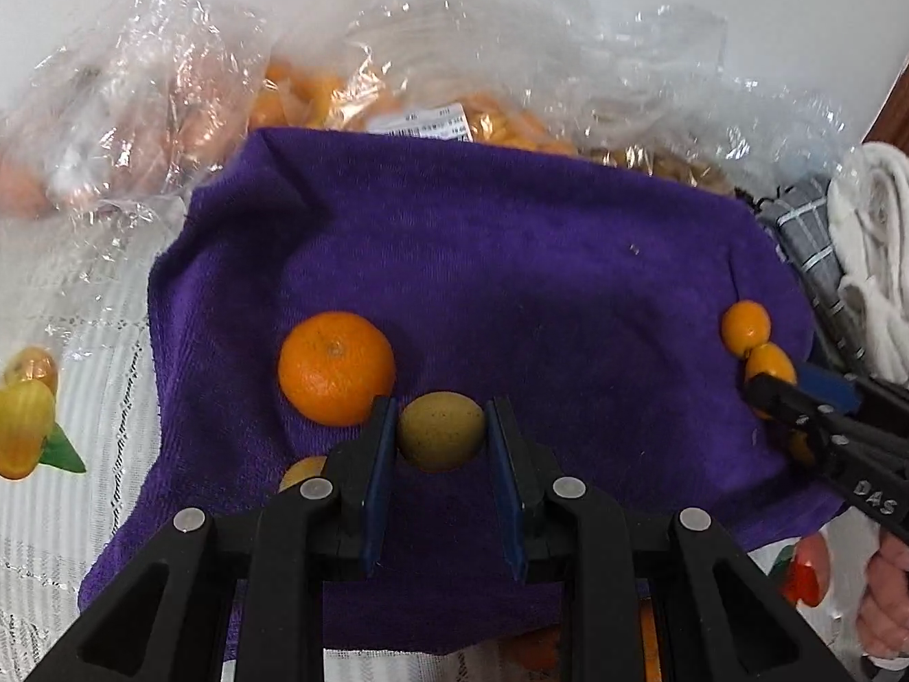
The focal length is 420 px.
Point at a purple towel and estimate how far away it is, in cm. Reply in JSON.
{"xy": [567, 287], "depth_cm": 20.6}
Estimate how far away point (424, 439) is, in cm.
10.7
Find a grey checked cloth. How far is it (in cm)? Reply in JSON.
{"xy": [796, 219], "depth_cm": 25.8}
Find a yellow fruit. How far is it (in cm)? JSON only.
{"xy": [441, 430], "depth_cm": 10.7}
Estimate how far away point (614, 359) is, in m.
0.185
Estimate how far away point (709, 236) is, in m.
0.249
